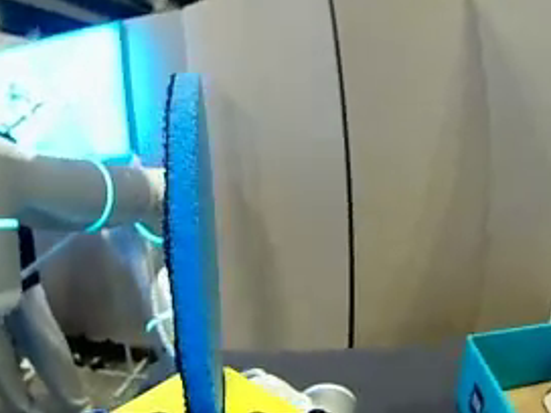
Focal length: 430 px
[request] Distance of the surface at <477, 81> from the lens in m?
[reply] ~1.70 m
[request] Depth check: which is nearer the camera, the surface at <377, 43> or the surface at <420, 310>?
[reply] the surface at <377, 43>
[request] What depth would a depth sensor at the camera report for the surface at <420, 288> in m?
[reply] ~1.79 m
